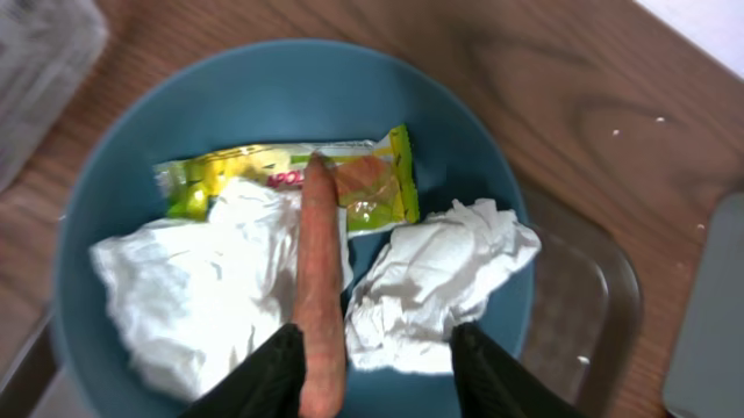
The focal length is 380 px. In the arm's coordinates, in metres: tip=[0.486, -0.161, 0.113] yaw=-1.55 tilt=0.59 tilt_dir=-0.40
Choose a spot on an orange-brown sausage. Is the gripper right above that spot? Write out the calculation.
Orange-brown sausage: at (316, 315)
Where the gripper would land: (327, 297)
Gap right in the image ≈ -0.005 m
Gap up in the image ≈ -0.007 m
Image right, in the arm's axes = (cos(yaw), sin(yaw)) = (cos(-1.55), sin(-1.55)) = (0.021, -1.000)
Image up, in the arm's axes = (-sin(yaw), cos(yaw)) = (1.000, 0.021)
Move = gap right × image right + gap up × image up = -0.005 × (0.021, -1.000) + (-0.007) × (1.000, 0.021) = (-0.007, 0.005) m
Goal = tip + move = (0.486, -0.161) + (-0.007, 0.005) = (0.479, -0.156) m
Length of the move = √((-0.007)² + 0.005²) = 0.009 m
Lined up (within 0.02 m)? 0.009 < 0.02, so yes
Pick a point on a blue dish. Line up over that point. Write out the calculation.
Blue dish: at (283, 91)
Where the gripper would land: (327, 297)
Gap right in the image ≈ -0.021 m
Gap up in the image ≈ 0.098 m
Image right, in the arm's axes = (cos(yaw), sin(yaw)) = (cos(-1.55), sin(-1.55)) = (0.021, -1.000)
Image up, in the arm's axes = (-sin(yaw), cos(yaw)) = (1.000, 0.021)
Move = gap right × image right + gap up × image up = -0.021 × (0.021, -1.000) + 0.098 × (1.000, 0.021) = (0.098, 0.023) m
Goal = tip + move = (0.486, -0.161) + (0.098, 0.023) = (0.584, -0.138) m
Length of the move = √(0.098² + 0.023²) = 0.101 m
Lined up to begin with (within 0.02 m)? 0.101 ≥ 0.02, so no
